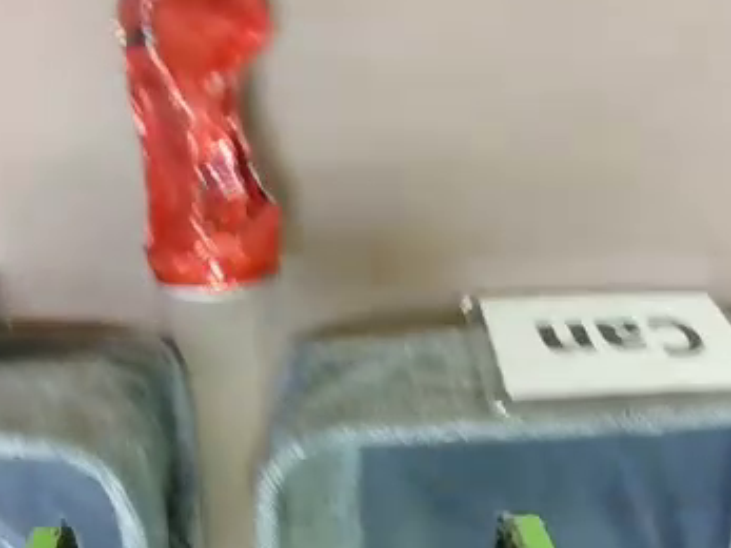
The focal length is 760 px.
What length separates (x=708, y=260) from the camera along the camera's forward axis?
333mm

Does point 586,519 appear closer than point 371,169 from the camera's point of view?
No

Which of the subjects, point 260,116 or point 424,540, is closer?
point 260,116

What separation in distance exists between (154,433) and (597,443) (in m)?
0.203

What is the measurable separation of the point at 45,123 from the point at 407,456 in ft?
0.729

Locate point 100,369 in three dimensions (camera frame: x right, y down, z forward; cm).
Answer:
(-11.0, 3.9, 29.9)

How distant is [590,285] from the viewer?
1.100 feet

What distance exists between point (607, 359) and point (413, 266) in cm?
9.4

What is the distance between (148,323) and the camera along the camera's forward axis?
13.22 inches

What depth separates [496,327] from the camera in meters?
0.308

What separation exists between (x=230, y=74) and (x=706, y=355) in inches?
8.52

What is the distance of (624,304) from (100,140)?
0.787 feet

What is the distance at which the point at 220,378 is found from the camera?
1.127ft

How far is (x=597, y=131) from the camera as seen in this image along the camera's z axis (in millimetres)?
317

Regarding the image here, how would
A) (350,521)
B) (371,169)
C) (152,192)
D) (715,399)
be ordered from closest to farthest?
(715,399) < (152,192) < (371,169) < (350,521)

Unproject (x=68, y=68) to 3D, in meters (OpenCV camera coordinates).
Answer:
(-0.126, -0.091, 0.304)

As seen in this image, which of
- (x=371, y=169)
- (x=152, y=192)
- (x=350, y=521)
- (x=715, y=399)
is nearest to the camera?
(x=715, y=399)

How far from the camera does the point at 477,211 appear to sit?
325 millimetres

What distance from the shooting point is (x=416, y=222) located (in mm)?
326

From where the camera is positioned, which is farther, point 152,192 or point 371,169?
point 371,169

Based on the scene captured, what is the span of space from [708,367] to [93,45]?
0.285 meters

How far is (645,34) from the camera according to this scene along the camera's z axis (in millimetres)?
305

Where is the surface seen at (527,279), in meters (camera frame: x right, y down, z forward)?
(0.072, 0.002, 0.334)
